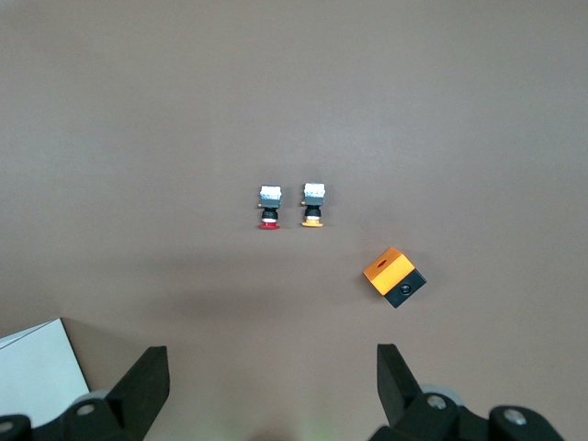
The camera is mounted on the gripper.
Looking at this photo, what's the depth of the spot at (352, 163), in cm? About 65.0 centimeters from the camera.
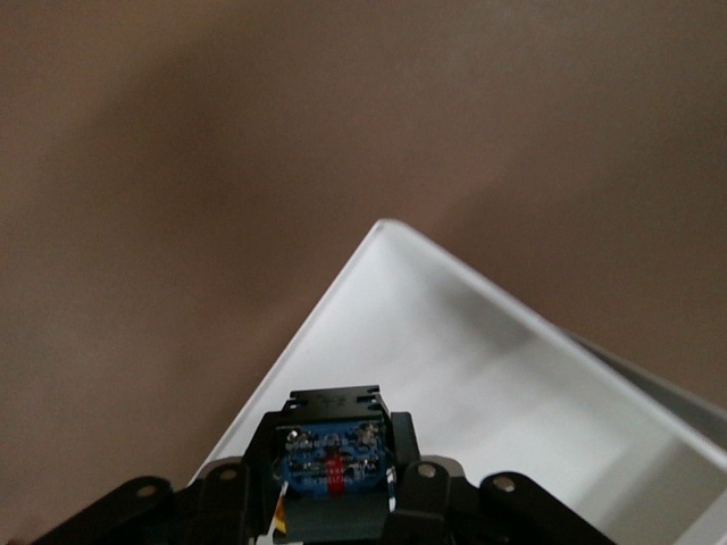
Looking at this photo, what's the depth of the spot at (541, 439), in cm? About 31.2 centimeters from the camera.
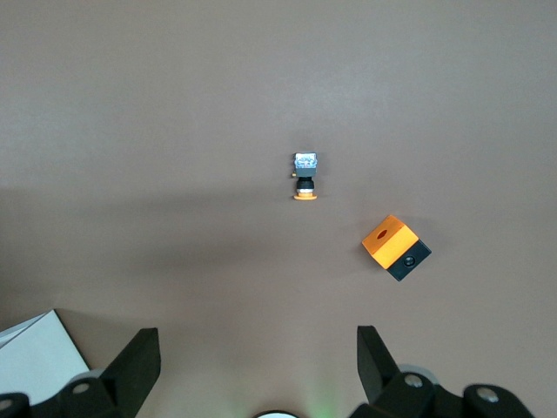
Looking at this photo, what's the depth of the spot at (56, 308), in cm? About 63.3 centimeters from the camera.
